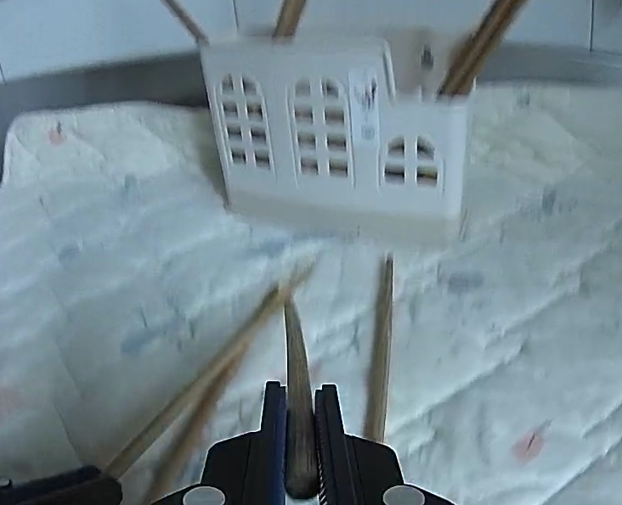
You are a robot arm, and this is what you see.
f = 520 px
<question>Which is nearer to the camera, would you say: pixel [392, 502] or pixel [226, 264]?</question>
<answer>Pixel [392, 502].</answer>
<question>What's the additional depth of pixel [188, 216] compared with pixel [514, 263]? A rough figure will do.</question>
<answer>91 millimetres.</answer>
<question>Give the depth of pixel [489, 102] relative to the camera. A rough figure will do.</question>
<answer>417 millimetres.</answer>
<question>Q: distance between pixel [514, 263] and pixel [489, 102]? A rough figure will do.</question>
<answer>159 millimetres.</answer>
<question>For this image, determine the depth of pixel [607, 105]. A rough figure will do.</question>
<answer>387 millimetres.</answer>
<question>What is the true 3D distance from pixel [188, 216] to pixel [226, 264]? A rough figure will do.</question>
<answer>84 millimetres.</answer>
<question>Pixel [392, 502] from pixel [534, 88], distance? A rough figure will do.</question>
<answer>410 millimetres.</answer>
